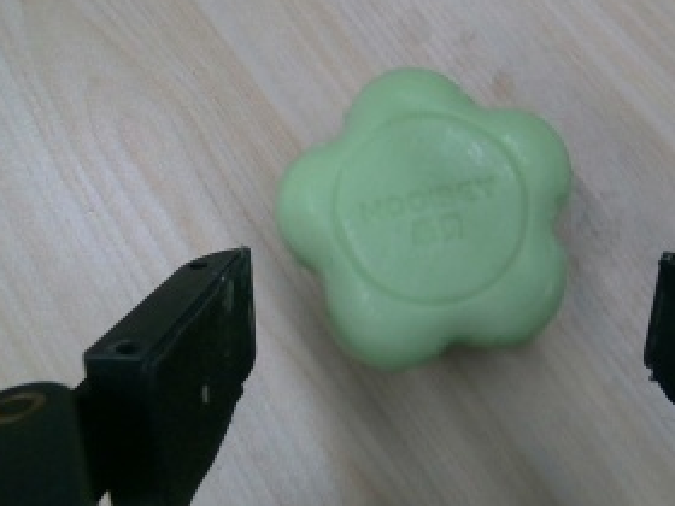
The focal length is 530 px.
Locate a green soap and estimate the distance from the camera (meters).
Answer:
(427, 218), 0.103 meters

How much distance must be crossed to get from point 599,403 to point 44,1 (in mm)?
189

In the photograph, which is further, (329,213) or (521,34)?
(521,34)

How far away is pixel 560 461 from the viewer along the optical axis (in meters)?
0.128

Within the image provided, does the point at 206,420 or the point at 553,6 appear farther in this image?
the point at 553,6

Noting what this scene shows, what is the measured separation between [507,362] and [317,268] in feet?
0.192

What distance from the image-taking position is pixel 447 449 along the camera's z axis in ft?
0.431

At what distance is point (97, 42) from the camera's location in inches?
6.09

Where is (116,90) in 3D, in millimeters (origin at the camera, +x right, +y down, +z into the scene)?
(-61, -46, 153)

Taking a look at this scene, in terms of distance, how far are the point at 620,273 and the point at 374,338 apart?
0.241 ft

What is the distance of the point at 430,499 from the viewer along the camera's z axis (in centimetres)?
13.1

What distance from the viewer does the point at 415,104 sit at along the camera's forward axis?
107 mm

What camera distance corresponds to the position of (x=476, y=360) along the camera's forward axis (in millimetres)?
133

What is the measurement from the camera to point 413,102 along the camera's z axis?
10.8 centimetres

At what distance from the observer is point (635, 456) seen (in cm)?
12.6

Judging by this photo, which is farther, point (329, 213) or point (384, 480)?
point (384, 480)

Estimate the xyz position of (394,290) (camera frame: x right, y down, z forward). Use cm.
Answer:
(1.1, 0.7, 10.2)

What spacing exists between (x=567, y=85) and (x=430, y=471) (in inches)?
4.31
